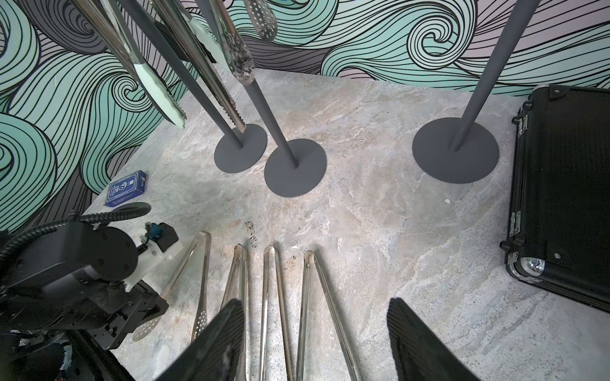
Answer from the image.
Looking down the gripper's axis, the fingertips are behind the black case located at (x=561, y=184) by 20 cm.
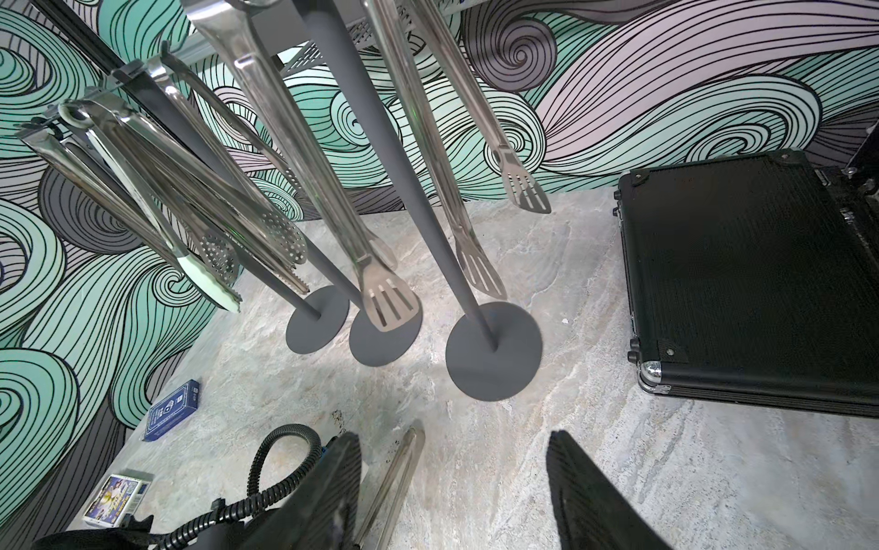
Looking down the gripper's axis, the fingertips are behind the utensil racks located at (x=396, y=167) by 16 cm.
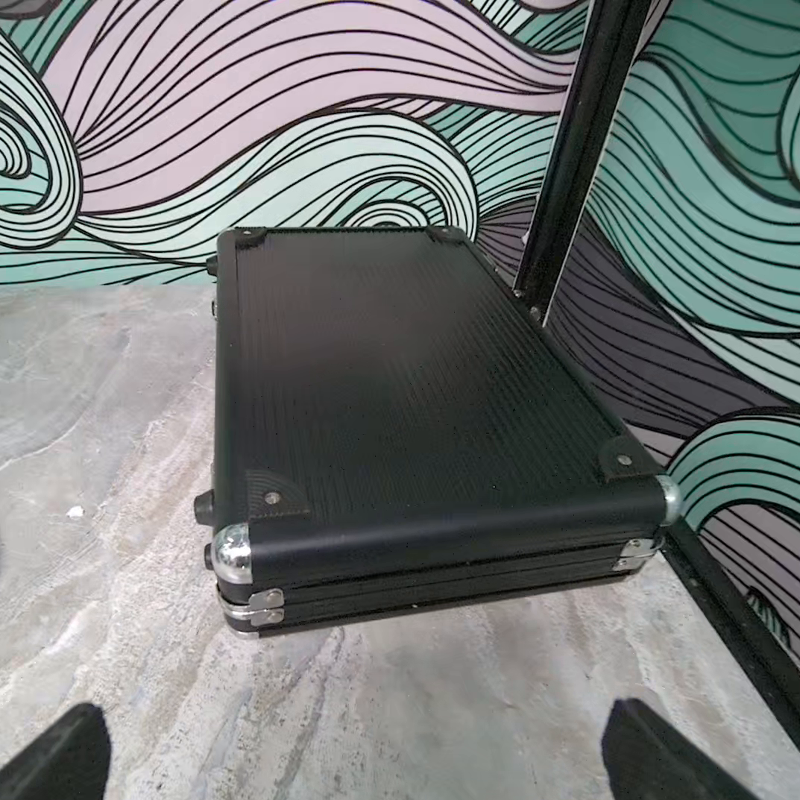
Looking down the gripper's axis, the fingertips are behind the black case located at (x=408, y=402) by 19 cm.
